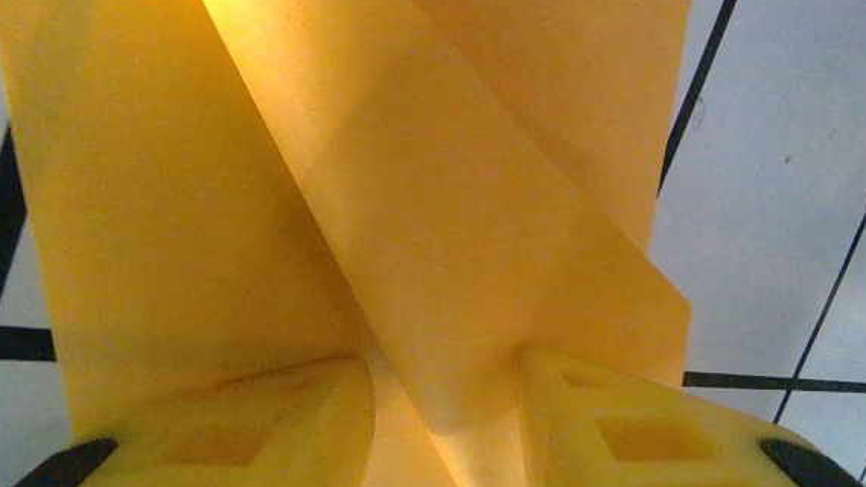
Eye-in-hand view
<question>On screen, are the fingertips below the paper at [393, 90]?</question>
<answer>Yes.</answer>
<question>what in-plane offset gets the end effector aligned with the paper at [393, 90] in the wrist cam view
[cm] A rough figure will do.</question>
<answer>Left: 1cm and up: 5cm.</answer>
